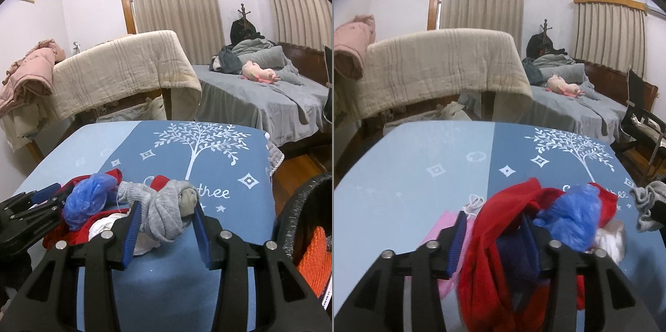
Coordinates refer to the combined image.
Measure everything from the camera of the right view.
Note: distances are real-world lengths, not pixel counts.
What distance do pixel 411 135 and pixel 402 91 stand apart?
0.264m

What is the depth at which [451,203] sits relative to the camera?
17.3 cm

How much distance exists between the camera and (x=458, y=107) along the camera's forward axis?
1.932 metres

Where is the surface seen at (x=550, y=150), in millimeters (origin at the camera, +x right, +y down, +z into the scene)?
(96, -29, 286)

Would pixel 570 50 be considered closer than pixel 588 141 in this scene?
No

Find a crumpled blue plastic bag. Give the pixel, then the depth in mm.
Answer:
(570,219), 93 mm

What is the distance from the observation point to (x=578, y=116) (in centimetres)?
73.6

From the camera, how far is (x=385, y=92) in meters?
0.388

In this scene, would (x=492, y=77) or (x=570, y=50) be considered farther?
(x=570, y=50)

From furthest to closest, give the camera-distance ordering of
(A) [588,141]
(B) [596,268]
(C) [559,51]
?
(C) [559,51] → (A) [588,141] → (B) [596,268]

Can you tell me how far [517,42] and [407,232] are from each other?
307.8cm

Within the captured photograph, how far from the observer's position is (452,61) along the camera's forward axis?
445mm

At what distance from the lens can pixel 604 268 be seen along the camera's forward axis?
5.1cm

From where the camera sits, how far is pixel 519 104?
60.6 centimetres

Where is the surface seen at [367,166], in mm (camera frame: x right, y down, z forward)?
(-245, -2, 212)

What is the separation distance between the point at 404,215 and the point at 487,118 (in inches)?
24.42

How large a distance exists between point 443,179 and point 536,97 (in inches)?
36.88

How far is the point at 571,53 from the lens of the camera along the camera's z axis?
7.429 feet

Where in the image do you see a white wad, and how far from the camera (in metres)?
(611, 237), 0.102 metres
